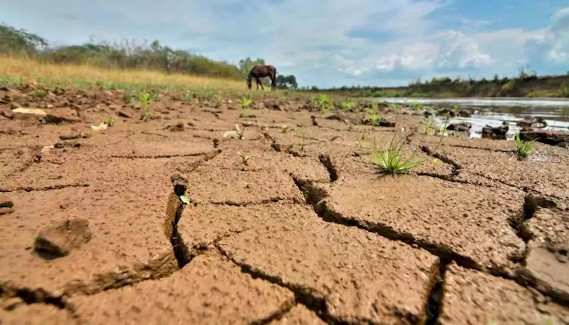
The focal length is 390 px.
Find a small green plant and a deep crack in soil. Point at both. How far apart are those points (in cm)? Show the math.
Small green plant: at (396, 156), depth: about 98.8 cm
Deep crack in soil: at (174, 219), depth: about 73.4 cm
Offset in the image plane: about 50.2 cm
Depth offset = 98.8 - 73.4 = 25.4 cm
Straight-line distance = sqrt(offset in the image plane^2 + depth offset^2) = sqrt(50.2^2 + 25.4^2) = 56.3 cm
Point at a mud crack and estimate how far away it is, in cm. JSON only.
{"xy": [377, 228], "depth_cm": 67.9}
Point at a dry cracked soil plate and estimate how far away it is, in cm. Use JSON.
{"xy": [430, 214], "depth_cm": 72.4}
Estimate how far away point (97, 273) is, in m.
0.539
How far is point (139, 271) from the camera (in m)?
0.554
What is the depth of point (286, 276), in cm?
55.0
